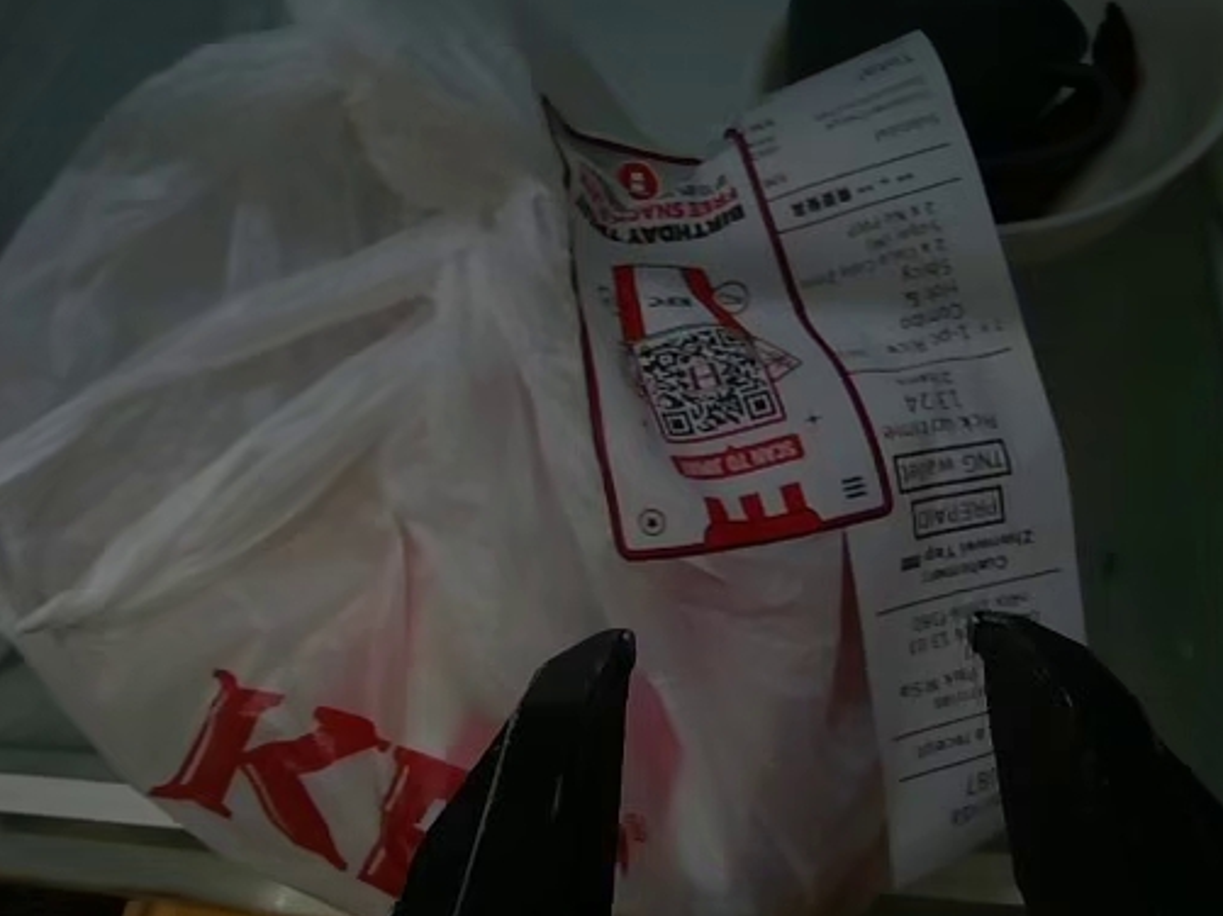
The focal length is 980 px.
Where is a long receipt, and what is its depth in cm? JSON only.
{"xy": [853, 373], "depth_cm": 20.6}
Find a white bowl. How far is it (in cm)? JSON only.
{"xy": [1158, 59], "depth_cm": 31.6}
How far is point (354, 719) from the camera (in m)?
0.205
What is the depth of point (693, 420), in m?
0.195
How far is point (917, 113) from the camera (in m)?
0.220
